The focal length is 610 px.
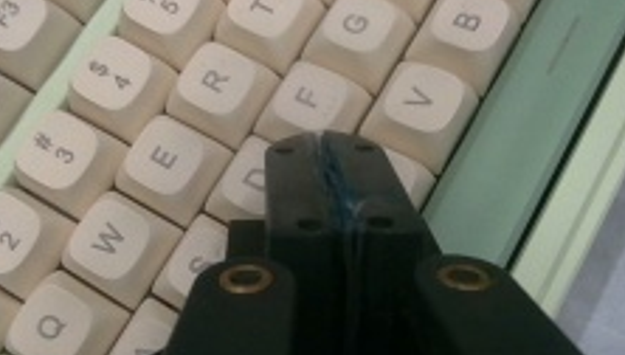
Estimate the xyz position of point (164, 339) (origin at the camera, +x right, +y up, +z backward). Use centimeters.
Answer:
(-2.6, -2.9, -10.5)

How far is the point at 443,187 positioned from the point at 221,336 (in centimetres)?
6.1

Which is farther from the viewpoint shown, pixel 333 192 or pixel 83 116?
pixel 83 116

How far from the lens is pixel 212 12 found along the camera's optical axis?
130mm

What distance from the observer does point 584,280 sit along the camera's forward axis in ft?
0.42

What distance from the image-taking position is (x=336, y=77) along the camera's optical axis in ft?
0.39

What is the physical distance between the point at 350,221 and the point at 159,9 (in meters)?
0.07

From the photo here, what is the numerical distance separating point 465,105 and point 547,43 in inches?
0.77

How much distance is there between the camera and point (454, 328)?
2.67 inches

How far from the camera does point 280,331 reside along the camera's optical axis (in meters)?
0.07

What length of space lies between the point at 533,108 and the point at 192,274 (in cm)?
6.9

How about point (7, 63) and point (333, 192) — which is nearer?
point (333, 192)

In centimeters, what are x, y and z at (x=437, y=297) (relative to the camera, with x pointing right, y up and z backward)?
(1.5, -1.4, -7.3)

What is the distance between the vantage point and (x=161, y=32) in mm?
125

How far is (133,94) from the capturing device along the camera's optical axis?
0.12 metres

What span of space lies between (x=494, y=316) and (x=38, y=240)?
0.276 feet

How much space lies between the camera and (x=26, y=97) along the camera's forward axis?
0.422 ft

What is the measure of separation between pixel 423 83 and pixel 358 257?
0.05 metres

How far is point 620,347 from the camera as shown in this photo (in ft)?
0.41

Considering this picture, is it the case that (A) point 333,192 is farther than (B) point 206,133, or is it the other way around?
(B) point 206,133

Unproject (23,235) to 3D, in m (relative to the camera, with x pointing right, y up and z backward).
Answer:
(-0.054, -0.011, -0.112)
